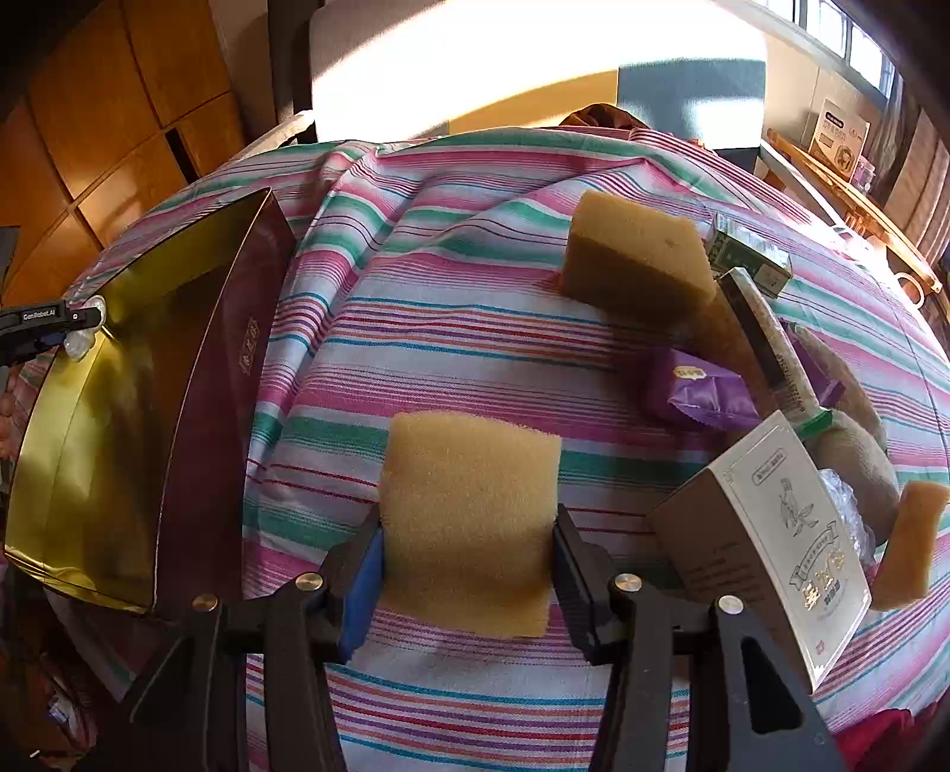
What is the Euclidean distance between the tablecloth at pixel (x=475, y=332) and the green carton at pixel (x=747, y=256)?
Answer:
0.212m
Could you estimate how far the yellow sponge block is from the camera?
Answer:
0.101m
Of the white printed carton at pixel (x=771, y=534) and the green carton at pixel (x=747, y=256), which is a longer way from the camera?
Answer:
the green carton
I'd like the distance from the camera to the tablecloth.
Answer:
0.182m
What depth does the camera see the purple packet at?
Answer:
0.119m
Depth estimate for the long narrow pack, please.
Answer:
0.126m
